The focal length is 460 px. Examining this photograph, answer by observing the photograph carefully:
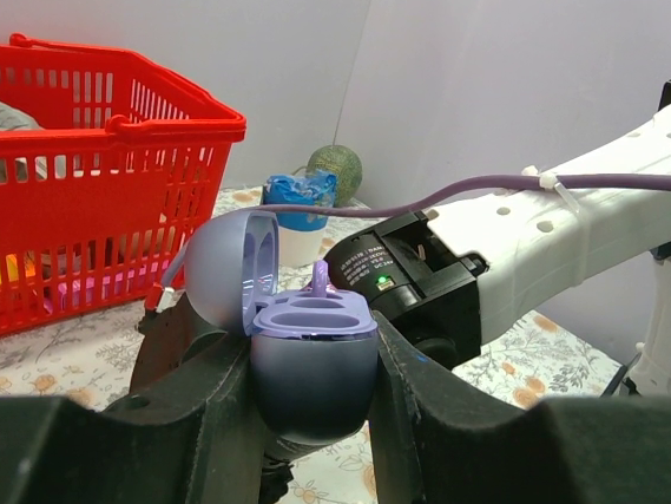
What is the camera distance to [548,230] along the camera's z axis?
0.758 ft

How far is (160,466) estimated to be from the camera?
51mm

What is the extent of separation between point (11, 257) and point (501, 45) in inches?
31.19

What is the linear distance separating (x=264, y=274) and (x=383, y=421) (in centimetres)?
5.1

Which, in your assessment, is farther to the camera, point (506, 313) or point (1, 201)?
point (1, 201)

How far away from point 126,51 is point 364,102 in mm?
516

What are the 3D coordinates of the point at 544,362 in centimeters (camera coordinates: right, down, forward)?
(30.8, 16.4, 68.4)

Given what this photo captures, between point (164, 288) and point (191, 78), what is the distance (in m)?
0.58

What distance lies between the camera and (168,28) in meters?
0.72

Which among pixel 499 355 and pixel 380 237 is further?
pixel 499 355

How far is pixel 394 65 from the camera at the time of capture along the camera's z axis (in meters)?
0.95

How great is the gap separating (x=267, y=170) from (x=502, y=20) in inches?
20.92

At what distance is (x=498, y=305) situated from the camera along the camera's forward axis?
0.740ft

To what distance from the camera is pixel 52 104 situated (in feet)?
2.06

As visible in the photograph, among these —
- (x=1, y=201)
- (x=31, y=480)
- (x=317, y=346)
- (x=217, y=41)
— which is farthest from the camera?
(x=217, y=41)

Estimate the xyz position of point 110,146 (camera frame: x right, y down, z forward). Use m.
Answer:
(-0.207, -0.096, 0.418)

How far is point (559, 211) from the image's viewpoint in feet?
0.76

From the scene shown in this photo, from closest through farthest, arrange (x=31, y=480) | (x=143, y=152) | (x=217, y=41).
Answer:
(x=31, y=480) → (x=143, y=152) → (x=217, y=41)

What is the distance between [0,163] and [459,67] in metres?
0.75

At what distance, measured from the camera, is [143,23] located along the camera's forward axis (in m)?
0.69

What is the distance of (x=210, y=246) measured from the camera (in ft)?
0.29

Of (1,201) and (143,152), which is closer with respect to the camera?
(1,201)

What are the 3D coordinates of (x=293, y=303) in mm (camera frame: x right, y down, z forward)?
(-10, 12, 110)
